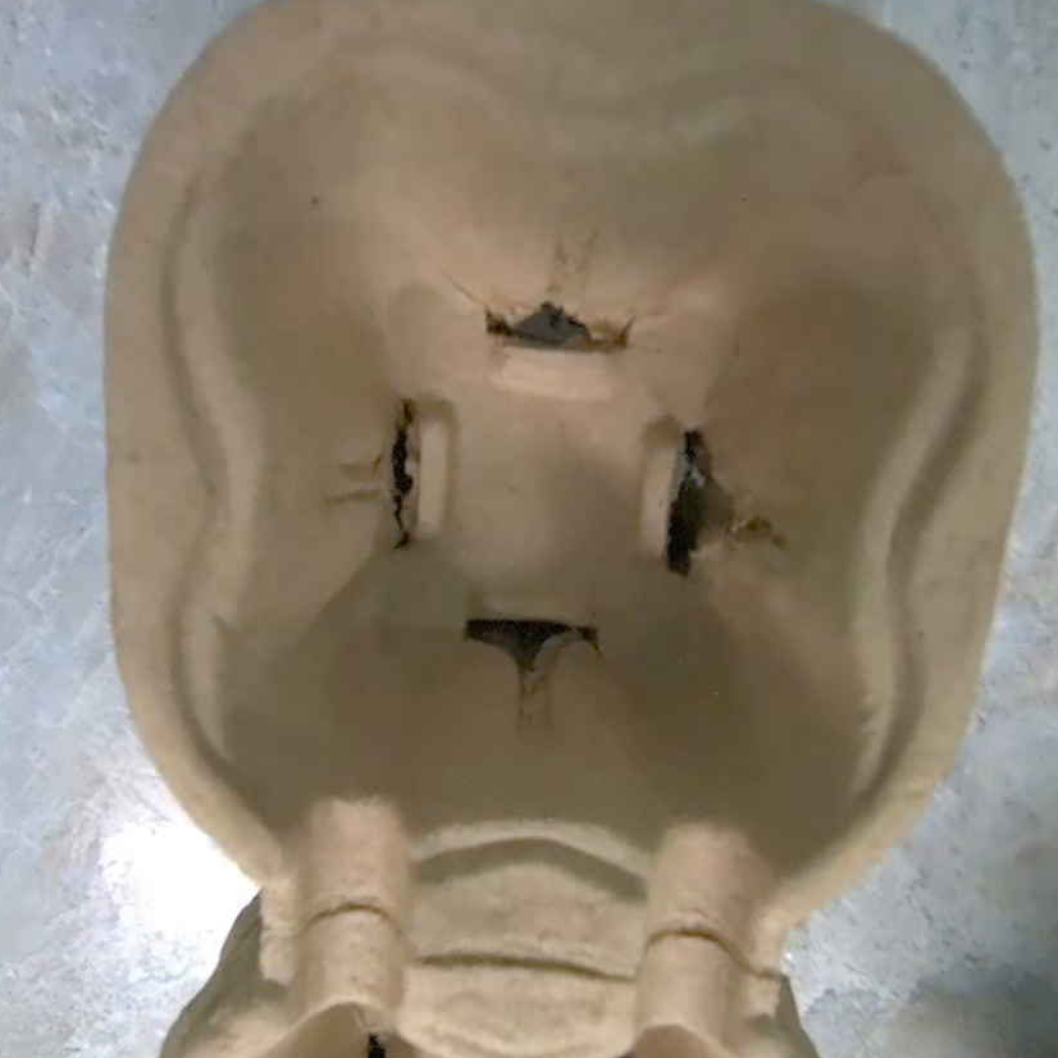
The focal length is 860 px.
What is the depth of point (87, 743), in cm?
19.0
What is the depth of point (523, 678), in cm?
13.5
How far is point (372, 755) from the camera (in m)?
0.118
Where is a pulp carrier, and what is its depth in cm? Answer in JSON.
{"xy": [560, 464], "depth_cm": 13.7}
